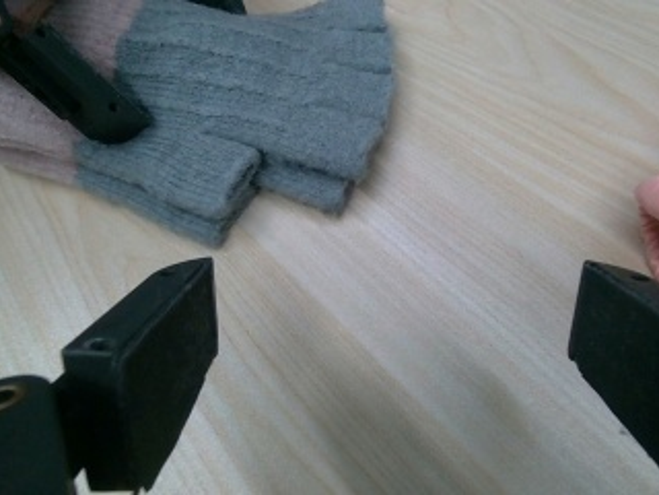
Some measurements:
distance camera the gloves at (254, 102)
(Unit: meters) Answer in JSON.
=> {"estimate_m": 0.170}
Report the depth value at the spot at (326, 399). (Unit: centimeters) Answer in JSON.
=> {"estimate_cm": 12.9}
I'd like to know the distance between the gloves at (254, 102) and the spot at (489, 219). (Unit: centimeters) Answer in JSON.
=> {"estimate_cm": 9.6}
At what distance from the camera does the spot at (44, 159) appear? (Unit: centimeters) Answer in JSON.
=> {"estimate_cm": 18.2}
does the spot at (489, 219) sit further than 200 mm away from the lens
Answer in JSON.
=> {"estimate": false}
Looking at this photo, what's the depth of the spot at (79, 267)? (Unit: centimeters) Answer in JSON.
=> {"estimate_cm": 16.1}
